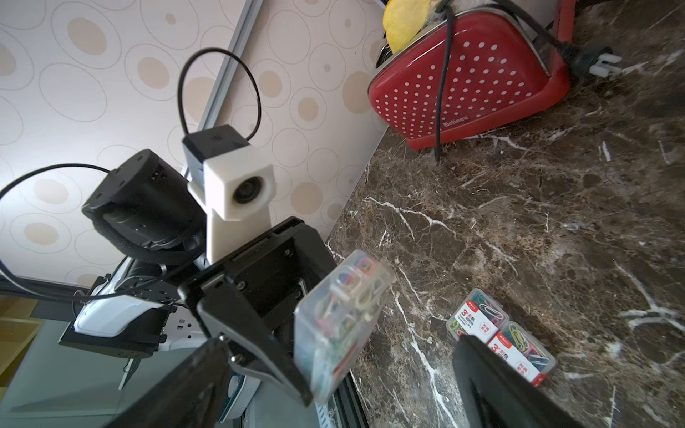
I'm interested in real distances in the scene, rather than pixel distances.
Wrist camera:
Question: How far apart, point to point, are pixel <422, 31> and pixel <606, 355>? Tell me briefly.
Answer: 39.6 cm

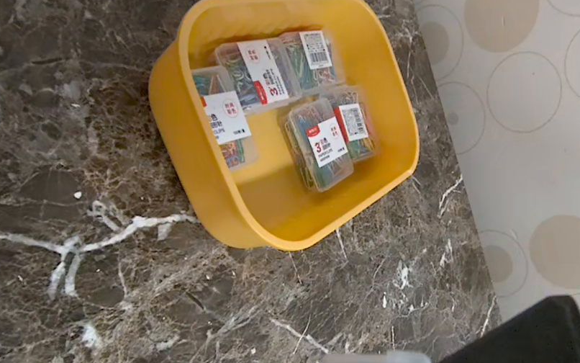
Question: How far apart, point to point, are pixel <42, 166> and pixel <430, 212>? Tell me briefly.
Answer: 42.4 cm

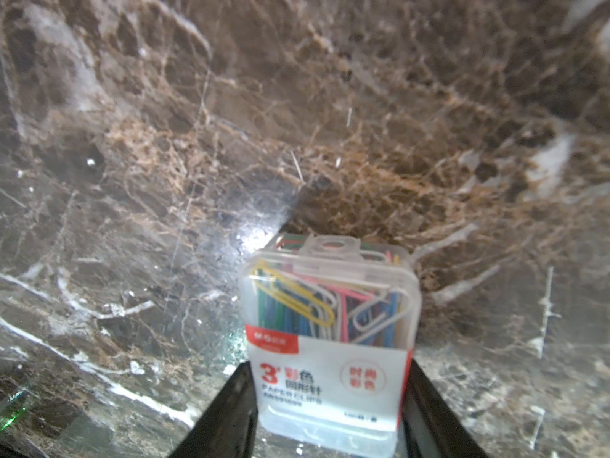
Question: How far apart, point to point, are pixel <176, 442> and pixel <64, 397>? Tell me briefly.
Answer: 8.6 cm

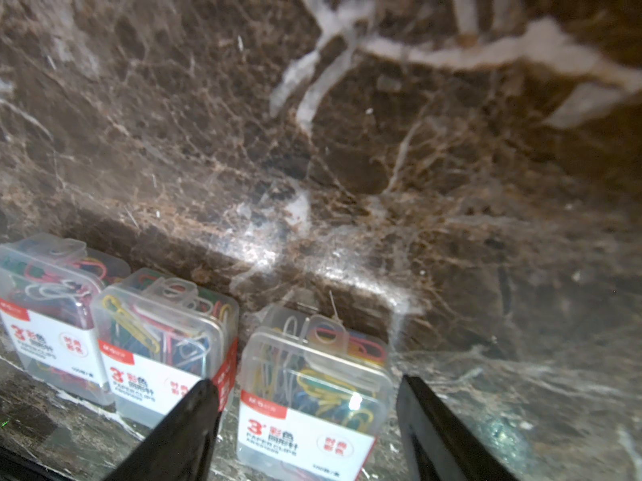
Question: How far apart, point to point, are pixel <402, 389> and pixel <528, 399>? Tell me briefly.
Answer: 4.9 cm

